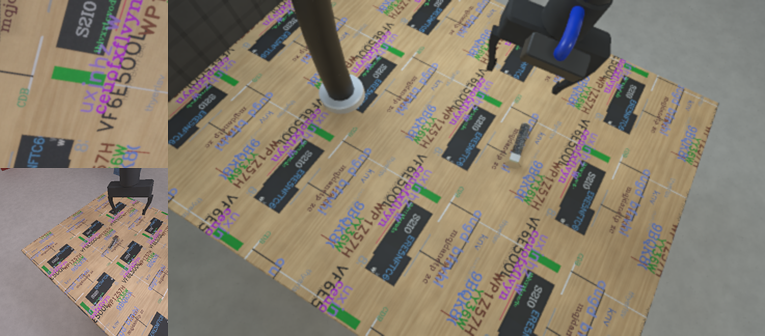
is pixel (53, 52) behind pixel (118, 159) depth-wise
No.
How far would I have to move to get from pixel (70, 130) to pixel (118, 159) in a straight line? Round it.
8 centimetres.
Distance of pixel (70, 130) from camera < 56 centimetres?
Yes.
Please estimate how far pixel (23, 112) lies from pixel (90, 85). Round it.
8 centimetres.
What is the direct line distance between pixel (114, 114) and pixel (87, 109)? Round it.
3 centimetres.
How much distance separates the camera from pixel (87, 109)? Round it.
42 centimetres.
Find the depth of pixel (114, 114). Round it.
43 centimetres.
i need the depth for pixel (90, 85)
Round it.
41 centimetres.
